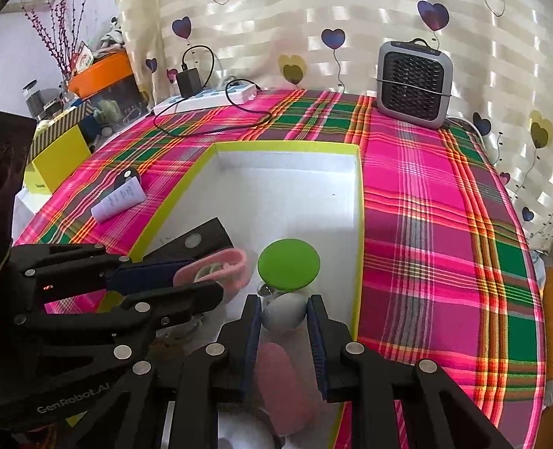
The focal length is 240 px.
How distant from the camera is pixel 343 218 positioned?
19.0cm

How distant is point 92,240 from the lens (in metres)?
0.220

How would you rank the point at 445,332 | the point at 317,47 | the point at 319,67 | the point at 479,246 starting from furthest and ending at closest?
the point at 319,67 > the point at 317,47 > the point at 479,246 > the point at 445,332

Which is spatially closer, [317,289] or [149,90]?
[317,289]

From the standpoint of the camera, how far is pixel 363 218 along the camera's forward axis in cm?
14.3

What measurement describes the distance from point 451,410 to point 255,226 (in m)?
0.178

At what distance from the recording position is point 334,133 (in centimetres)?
30.2

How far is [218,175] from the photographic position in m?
0.257

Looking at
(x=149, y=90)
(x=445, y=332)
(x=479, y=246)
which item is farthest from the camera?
(x=149, y=90)

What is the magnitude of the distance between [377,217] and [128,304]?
0.603 ft

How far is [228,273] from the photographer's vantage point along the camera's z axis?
0.138 meters

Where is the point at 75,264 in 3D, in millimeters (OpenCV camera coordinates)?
(-112, 19, 100)

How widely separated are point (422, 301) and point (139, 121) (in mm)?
692

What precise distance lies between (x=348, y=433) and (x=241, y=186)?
0.720 feet

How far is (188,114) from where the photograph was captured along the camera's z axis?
460 millimetres

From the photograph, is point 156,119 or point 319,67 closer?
point 319,67

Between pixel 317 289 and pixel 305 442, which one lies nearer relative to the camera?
pixel 305 442

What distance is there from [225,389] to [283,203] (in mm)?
166

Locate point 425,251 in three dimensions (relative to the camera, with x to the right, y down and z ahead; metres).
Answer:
(0.113, 0.018, 0.159)

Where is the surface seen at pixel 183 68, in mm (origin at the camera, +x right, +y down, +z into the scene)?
(-216, -365, 451)

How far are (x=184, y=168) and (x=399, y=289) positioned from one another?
0.268 meters

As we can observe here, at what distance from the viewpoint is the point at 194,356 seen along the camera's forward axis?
7.1cm

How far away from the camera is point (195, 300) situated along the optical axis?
11.3 centimetres
